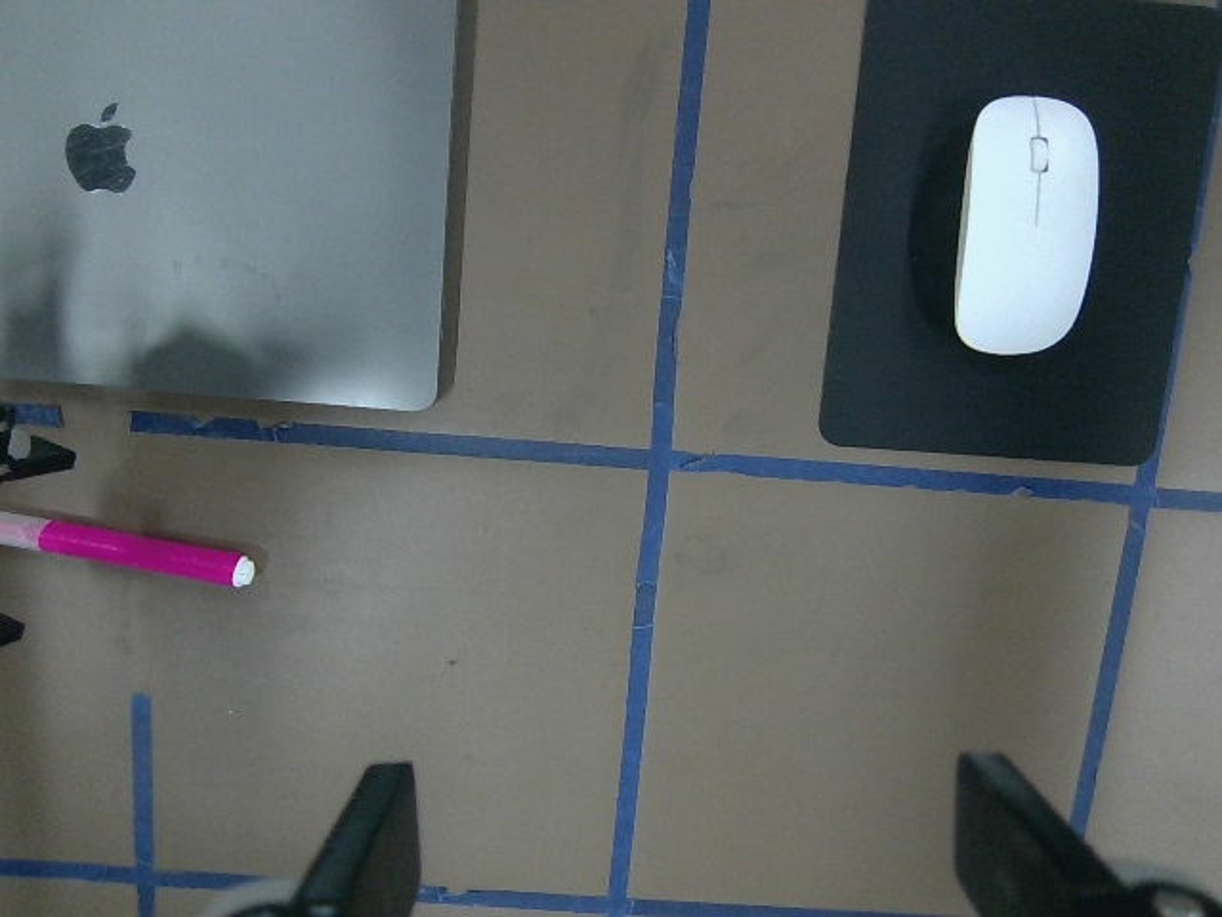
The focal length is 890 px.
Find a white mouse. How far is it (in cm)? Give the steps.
Position in the image: (1033, 161)
Edges: (1017, 354), (1038, 99)
Apparent size = sqrt((1038 - 1017)**2 + (354 - 99)**2) = 256 px
Real size ~ 11.1 cm
Distance = focal length * real size / apparent size = 890 * 11.1 / 256 = 38.6 cm
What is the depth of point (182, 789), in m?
0.45
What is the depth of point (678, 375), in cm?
41.8
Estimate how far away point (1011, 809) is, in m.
0.12
